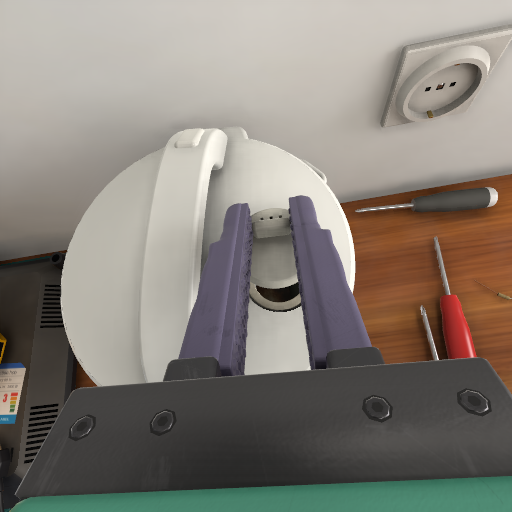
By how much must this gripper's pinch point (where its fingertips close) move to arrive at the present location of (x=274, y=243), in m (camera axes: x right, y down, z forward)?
(0.002, 0.015, 0.002)

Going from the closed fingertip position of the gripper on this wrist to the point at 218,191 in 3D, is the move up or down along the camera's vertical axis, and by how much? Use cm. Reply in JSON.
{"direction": "up", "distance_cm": 2.6}

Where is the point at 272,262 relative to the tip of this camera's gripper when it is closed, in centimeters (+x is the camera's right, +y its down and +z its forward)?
(0.1, 2.4, 0.0)

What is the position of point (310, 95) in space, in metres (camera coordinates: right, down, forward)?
(0.048, -0.142, 0.290)

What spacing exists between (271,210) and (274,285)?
0.137ft

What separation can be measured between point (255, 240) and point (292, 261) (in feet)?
0.074

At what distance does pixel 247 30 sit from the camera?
0.755ft

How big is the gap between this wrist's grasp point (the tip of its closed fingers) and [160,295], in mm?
74

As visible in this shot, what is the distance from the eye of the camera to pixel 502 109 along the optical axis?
336 mm

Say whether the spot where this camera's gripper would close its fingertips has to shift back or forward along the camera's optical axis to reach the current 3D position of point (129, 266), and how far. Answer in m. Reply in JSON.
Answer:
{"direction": "forward", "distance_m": 0.061}

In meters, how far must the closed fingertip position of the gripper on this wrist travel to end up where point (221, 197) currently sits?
0.080

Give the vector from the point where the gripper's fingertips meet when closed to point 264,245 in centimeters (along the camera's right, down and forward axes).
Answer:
(-0.3, 1.6, 0.3)

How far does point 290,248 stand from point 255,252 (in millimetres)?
18

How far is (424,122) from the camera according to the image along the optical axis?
34.0 cm

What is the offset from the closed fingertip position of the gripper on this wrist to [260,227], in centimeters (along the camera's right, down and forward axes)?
(-0.5, 0.7, -0.5)

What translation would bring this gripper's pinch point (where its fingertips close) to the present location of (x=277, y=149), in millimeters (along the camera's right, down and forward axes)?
(10, -65, 97)

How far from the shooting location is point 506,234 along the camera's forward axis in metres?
0.413

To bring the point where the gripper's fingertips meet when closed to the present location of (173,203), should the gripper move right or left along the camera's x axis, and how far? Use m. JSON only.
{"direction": "left", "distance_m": 0.056}

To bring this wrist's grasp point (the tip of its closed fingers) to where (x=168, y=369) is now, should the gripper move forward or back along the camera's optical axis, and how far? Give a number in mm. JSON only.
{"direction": "back", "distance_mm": 90}

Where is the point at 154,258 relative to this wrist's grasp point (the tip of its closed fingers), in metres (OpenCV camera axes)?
(-0.064, 0.022, 0.016)
